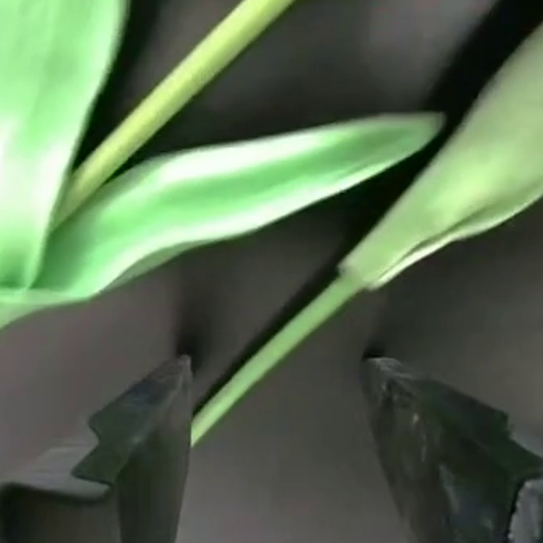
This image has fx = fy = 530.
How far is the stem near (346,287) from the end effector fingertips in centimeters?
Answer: about 2.4 centimetres
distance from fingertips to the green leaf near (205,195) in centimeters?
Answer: about 4.3 centimetres
